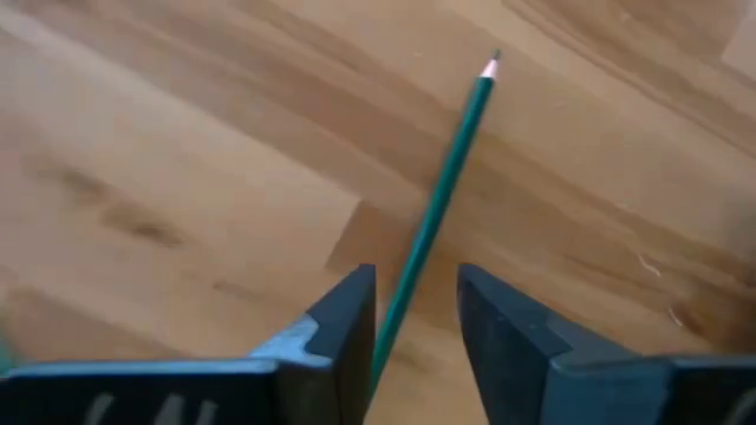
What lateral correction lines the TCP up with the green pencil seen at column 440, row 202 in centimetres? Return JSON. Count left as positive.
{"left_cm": -1.2}
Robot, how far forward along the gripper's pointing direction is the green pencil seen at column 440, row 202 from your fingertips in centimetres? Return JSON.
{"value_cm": 5.8}
